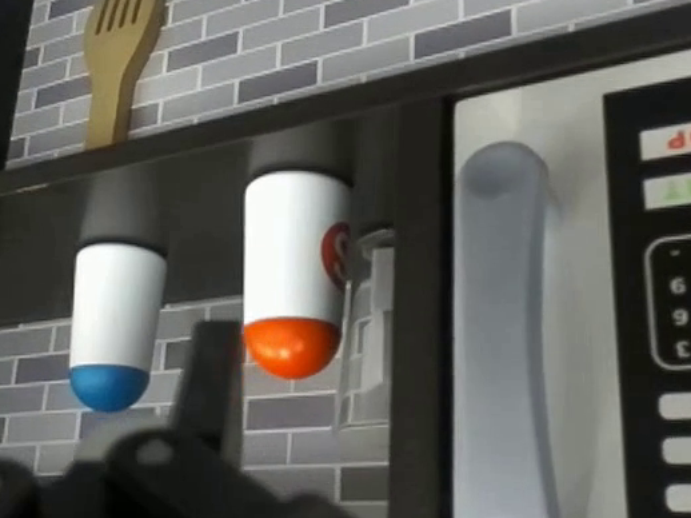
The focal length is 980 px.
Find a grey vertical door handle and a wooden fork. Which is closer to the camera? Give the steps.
Grey vertical door handle: at (504, 465), depth ≈ 19.0 cm
Wooden fork: at (124, 20), depth ≈ 50.8 cm
Depths: 19.0 < 50.8
Answer: grey vertical door handle
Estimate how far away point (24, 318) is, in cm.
46.5
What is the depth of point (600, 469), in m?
0.201
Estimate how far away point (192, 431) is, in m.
0.122
